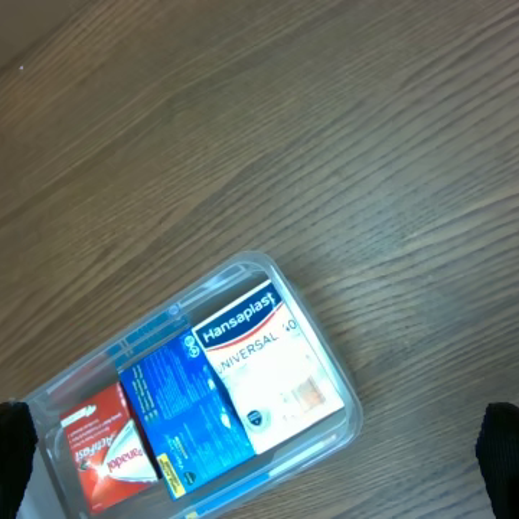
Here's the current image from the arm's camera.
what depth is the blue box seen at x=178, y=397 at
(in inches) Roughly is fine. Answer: 15 inches
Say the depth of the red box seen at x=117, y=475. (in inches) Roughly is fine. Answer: 15 inches
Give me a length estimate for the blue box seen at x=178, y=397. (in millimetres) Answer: 110 millimetres
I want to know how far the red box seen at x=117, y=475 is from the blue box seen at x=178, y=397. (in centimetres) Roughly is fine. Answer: 9 centimetres
